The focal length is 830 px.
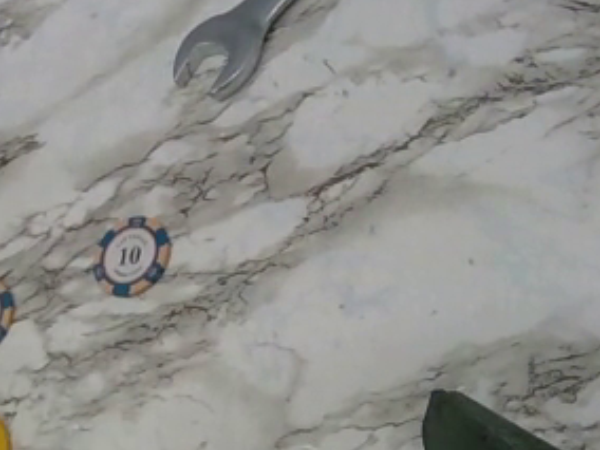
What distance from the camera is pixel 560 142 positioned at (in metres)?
0.33

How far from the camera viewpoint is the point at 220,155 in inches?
15.38

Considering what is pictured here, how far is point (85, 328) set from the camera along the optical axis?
1.232 feet

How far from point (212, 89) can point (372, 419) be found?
0.602 feet

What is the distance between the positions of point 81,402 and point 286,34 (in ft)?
0.65

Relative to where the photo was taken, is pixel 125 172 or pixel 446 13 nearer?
pixel 446 13

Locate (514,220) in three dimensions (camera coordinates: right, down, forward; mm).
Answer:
(80, -1, 326)

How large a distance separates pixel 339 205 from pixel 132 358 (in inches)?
4.40

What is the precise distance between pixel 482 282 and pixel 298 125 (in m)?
0.12

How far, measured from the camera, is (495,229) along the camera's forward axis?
327 mm

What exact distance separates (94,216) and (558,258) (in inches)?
8.48

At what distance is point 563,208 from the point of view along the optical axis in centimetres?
32.1

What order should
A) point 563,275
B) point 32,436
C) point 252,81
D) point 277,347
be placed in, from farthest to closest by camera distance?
1. point 252,81
2. point 32,436
3. point 277,347
4. point 563,275

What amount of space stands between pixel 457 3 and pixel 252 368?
18.3 cm

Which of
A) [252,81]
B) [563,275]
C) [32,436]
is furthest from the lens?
[252,81]

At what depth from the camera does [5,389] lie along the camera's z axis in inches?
14.83

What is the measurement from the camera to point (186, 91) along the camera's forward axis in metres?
0.42

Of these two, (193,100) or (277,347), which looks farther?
(193,100)

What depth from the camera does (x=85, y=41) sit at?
460 mm

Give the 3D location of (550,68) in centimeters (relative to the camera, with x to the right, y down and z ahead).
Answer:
(9.9, -6.1, 35.0)

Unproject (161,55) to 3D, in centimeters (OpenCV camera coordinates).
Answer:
(-7.2, -8.7, 43.3)

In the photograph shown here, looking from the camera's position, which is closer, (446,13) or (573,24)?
(573,24)

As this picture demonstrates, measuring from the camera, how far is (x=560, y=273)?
310 millimetres
